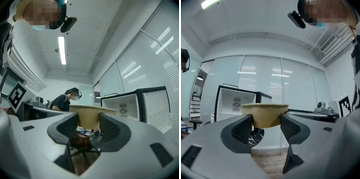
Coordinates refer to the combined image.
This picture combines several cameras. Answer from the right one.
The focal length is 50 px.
Prompt: Tell me if the small fridge at (233, 105) is nearer to the camera than 50 in.
Response: Yep.

Prompt: In this picture, how far from the camera is the container at (265, 115)? Give it in inches.
Response: 3.3 in from the camera.

Prompt: Is the spot at pixel (290, 60) nearer the camera than the spot at pixel (234, 83), or is it the reverse?
Response: The spot at pixel (234, 83), I think.

Prompt: I want the one farther from the camera, the spot at pixel (233, 93) or the spot at pixel (253, 51).
Response: Looks like the spot at pixel (253, 51).

Prompt: Can you tell how far the spot at pixel (290, 52) is from the camera? Give it in inches.
Response: Roughly 64.4 in.

Prompt: In this picture, how far from the camera is the spot at pixel (231, 106)? Give it in inches.
Response: 22.1 in or so.

